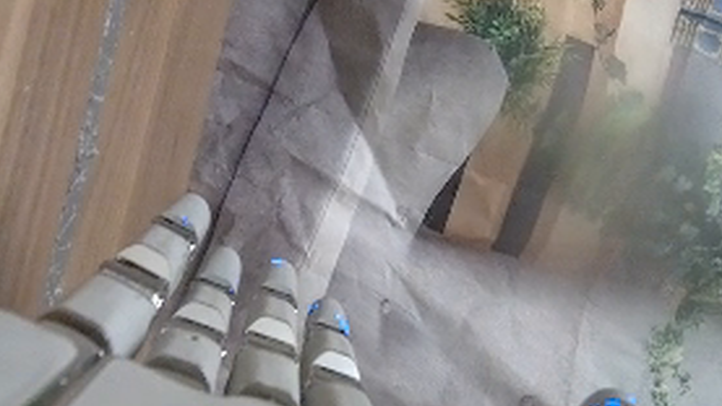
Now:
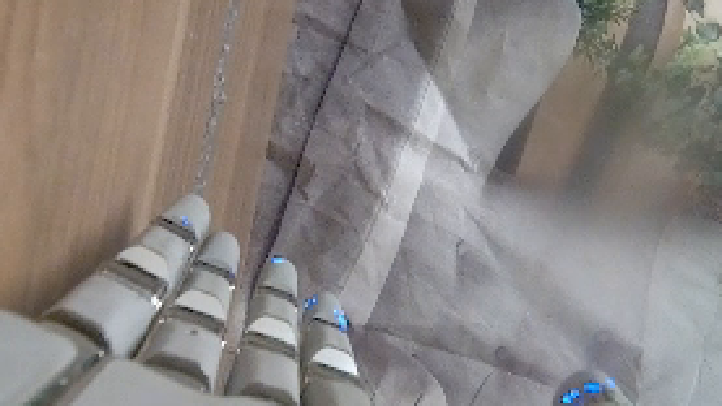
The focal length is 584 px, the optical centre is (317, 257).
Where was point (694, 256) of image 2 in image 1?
[620, 321]
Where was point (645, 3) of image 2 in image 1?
[569, 69]
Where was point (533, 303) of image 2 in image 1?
[458, 365]
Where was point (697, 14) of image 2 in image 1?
[619, 81]
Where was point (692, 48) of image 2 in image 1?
[615, 114]
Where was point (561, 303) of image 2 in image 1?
[487, 366]
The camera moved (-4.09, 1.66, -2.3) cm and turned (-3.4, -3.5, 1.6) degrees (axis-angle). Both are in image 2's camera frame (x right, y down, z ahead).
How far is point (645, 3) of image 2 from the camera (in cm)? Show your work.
Same point in image 1: (569, 69)
Lens distortion: small, but non-square pixels can throw off triangulation
Estimated depth ≈ 52.1 cm
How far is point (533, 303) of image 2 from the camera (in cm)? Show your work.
Same point in image 1: (458, 365)
Lens distortion: small, but non-square pixels can throw off triangulation
Estimated depth ≈ 56.0 cm
